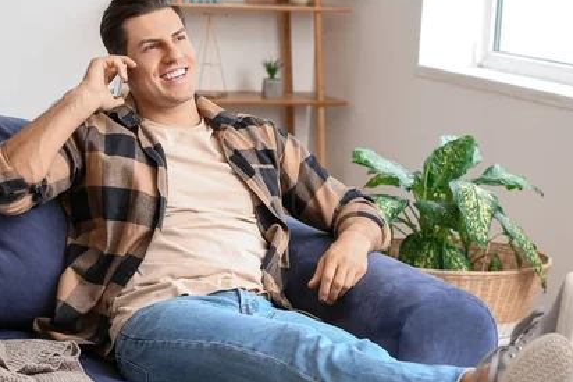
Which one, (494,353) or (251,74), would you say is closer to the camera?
(494,353)

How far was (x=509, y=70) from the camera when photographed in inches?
236

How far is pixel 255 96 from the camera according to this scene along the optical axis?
7.00 metres

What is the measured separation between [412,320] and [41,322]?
0.78 m

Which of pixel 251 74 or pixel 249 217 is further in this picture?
pixel 251 74

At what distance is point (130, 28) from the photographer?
12.6 ft

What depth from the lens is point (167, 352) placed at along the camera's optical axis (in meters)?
3.22

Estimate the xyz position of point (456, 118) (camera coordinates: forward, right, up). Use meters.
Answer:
(6.00, 0.57, 0.24)

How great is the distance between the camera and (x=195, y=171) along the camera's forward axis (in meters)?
3.77

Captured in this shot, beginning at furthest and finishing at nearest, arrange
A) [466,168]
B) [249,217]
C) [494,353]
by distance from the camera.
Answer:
[466,168]
[249,217]
[494,353]

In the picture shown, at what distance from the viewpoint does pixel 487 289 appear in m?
4.45

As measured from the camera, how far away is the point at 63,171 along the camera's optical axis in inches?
139

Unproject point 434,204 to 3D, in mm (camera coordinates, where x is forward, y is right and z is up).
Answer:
(4474, 369, -35)

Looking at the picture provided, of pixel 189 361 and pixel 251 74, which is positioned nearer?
pixel 189 361

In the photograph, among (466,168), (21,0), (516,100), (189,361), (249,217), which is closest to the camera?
(189,361)

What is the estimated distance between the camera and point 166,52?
3.82 m

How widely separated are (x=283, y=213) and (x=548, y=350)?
1488 millimetres

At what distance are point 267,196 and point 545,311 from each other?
3.91 feet

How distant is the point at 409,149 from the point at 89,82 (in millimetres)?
2910

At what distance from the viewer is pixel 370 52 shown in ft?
22.4

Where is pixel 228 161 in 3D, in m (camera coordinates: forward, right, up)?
(3.82, -0.12, 0.06)

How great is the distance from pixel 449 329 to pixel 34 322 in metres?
0.86

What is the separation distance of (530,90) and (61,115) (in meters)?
2.26
